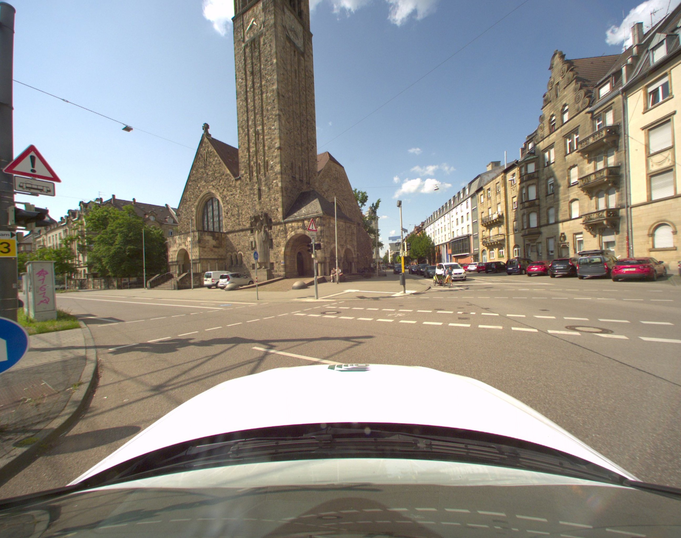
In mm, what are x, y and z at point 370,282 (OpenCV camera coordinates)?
(2360, 1319, 23619)

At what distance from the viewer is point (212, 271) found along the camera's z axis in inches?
1065

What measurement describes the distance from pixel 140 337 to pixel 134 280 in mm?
40359

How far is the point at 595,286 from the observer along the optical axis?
47.7 ft

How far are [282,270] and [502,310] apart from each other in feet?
77.1

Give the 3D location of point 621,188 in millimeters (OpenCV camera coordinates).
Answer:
(24192, -6814, 22308)

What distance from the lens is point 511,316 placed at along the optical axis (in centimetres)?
741

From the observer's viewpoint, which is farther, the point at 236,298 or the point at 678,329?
the point at 236,298

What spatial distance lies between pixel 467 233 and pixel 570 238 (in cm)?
2916

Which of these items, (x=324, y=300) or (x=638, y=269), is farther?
(x=638, y=269)

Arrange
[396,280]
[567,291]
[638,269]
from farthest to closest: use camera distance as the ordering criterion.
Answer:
1. [396,280]
2. [638,269]
3. [567,291]

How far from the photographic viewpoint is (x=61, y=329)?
7563 millimetres

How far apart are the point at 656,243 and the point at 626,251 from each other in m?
2.27

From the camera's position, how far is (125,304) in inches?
617

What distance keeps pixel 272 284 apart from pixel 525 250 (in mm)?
35388

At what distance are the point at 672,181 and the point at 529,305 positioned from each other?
21.4 m

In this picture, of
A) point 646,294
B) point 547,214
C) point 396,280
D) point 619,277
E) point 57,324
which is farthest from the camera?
point 547,214

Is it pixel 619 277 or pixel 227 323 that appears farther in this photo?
pixel 619 277

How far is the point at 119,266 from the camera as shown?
3528 centimetres

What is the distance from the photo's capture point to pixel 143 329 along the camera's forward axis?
728 cm

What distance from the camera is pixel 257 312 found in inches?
401

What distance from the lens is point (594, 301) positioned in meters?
9.33

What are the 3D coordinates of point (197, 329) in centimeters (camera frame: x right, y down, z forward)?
(-416, 172, 717)
